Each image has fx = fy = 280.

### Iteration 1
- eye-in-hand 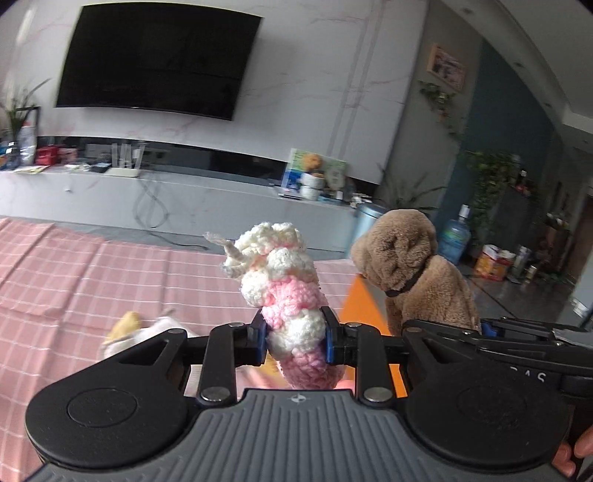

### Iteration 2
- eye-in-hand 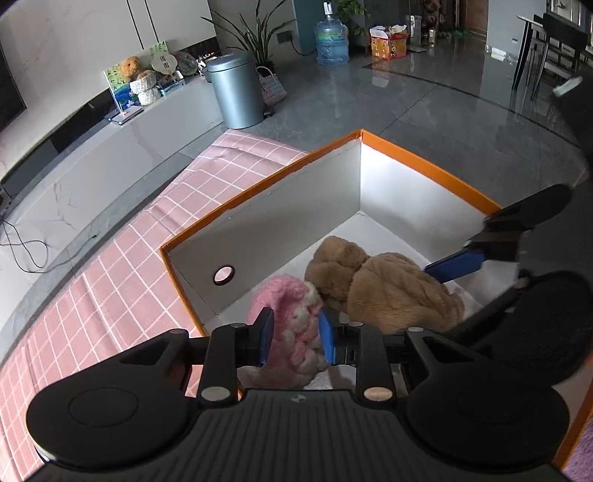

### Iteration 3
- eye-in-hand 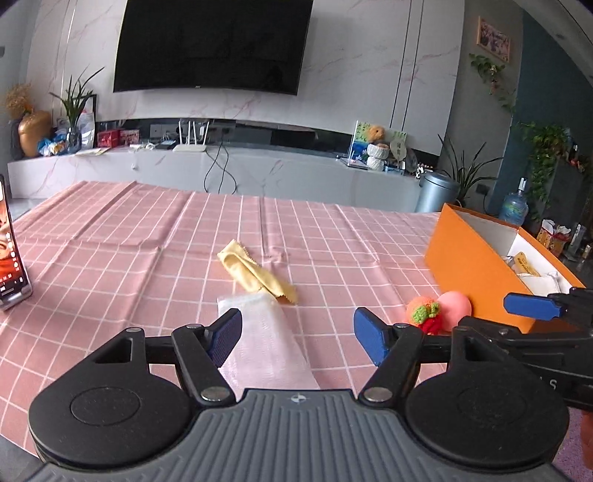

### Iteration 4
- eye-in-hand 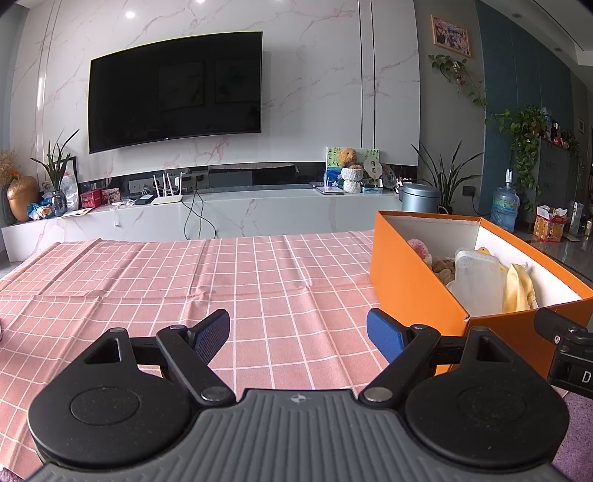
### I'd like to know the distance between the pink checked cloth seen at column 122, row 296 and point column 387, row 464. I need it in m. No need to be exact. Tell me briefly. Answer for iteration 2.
Close to 0.3 meters.

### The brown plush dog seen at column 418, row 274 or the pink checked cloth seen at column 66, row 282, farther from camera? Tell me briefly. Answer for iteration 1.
The pink checked cloth.

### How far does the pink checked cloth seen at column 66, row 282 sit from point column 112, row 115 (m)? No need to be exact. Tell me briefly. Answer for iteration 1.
Around 1.5 meters.

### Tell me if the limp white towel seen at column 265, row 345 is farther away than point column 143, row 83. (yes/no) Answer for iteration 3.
no

